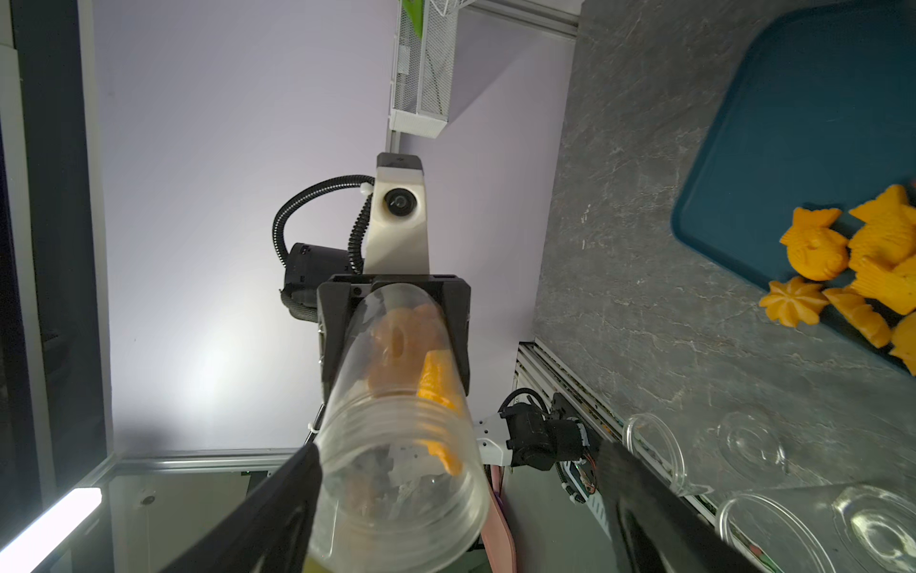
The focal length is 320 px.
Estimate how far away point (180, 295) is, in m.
0.665
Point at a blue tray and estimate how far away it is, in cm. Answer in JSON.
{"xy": [809, 142], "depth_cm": 28.7}
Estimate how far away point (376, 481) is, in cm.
10.7
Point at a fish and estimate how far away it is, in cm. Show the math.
Pixel: (816, 245)
Endpoints: (814, 210), (814, 280)
Size in the image = 280 - 210 = 70 px
Physical size ≈ 5.6 cm
Distance = focal length · physical size / size in the image = 320 · 5.6 / 70 = 25.6 cm
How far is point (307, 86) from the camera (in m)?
0.650
